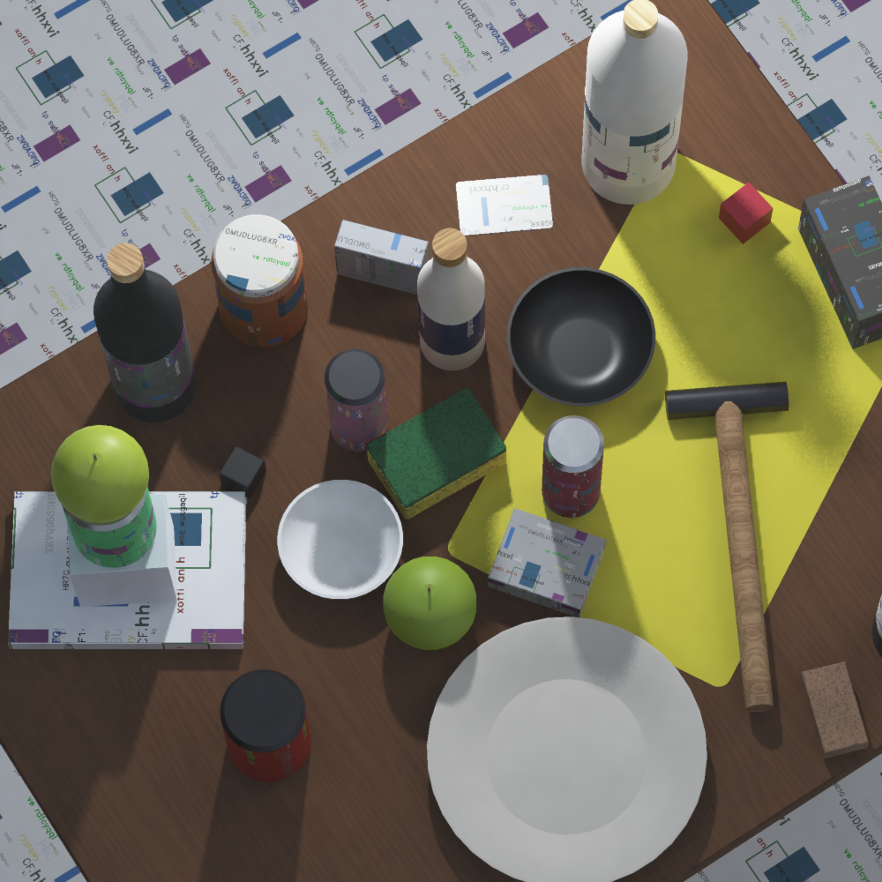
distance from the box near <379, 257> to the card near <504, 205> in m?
About 0.15 metres
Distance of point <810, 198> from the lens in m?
About 3.43 metres
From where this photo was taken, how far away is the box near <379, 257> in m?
About 3.42 metres
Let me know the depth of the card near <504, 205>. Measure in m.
About 3.51 metres
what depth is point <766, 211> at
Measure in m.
About 3.47 metres
